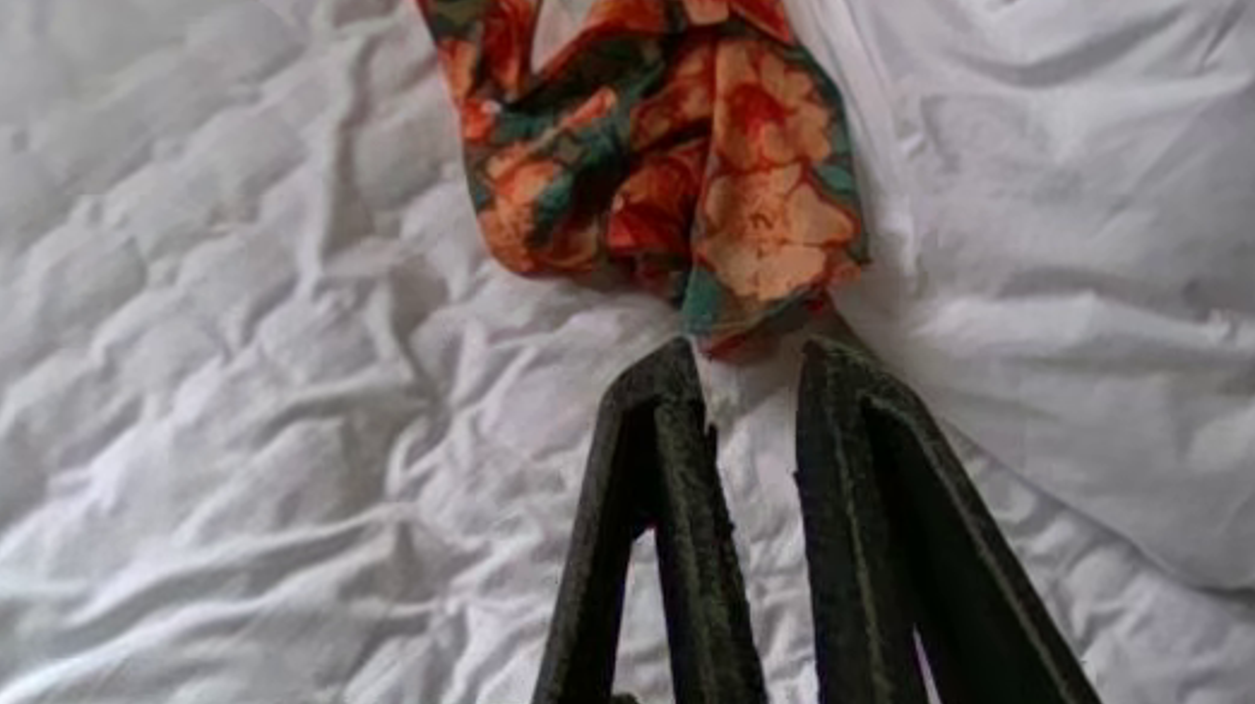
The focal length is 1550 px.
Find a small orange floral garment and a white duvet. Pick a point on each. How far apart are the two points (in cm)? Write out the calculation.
Small orange floral garment: pixel (662, 176), depth ≈ 93.2 cm
White duvet: pixel (10, 349), depth ≈ 84.7 cm
Offset in the image plane ≈ 37.5 cm
Depth offset = 93.2 − 84.7 = 8.5 cm
Total distance = √(offset in the image plane² + depth offset²) = √(37.5² + 8.5²) = 38.5 cm
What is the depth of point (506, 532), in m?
0.871
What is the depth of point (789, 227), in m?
0.924
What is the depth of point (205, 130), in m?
0.961
